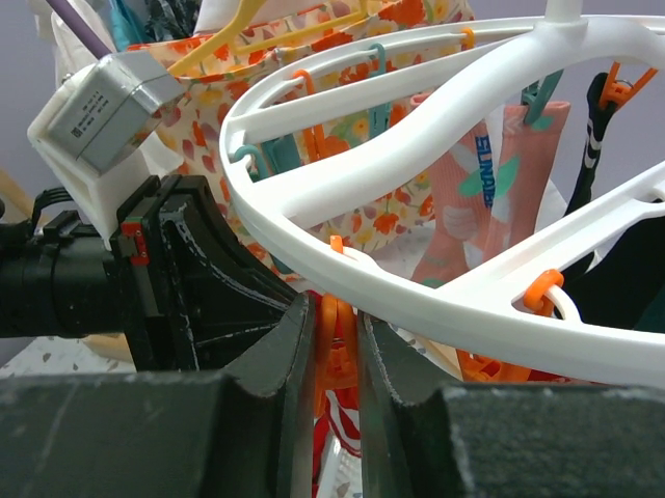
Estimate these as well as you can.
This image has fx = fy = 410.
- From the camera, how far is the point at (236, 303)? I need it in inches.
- approx. 8.3 inches
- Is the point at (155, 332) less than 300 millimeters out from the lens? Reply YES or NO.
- YES
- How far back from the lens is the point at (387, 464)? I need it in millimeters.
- approx. 62 millimeters
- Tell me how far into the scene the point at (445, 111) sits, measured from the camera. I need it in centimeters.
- approx. 16.6 centimeters
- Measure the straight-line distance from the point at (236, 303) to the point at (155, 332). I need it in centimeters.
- approx. 4.1 centimeters
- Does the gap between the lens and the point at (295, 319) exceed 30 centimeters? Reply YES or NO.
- NO
